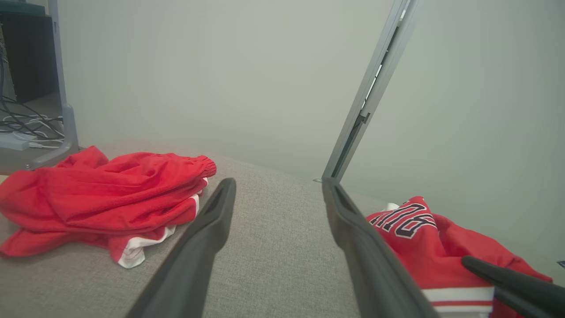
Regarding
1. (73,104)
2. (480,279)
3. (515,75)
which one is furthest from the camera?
(73,104)

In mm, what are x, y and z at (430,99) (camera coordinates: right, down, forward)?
(433, -205, 619)

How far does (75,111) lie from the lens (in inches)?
27.96

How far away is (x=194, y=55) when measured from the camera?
612mm

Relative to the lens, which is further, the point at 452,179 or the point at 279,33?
the point at 452,179

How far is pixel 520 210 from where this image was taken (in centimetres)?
72.2

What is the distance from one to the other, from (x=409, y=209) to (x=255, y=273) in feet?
0.665

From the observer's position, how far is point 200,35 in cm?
58.8

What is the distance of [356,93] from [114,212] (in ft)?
2.061

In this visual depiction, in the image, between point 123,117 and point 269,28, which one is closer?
point 269,28

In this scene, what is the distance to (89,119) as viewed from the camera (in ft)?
2.356

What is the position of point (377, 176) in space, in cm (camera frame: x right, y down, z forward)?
(32.5, 2.2, 73.5)

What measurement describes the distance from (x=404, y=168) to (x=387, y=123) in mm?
170

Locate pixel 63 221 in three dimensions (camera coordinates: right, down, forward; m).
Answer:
(-0.191, 0.046, 0.179)

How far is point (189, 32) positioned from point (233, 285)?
0.660 m

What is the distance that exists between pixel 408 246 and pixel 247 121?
1.865 ft

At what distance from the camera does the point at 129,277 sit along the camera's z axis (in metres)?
0.184

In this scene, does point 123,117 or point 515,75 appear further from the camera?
point 123,117

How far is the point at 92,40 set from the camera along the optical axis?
0.607m

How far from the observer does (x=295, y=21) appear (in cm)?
56.2

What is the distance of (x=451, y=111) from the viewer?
2.046 ft

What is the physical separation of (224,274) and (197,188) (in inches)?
4.23

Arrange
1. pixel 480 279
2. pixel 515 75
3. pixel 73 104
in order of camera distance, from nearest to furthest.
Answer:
pixel 480 279, pixel 515 75, pixel 73 104
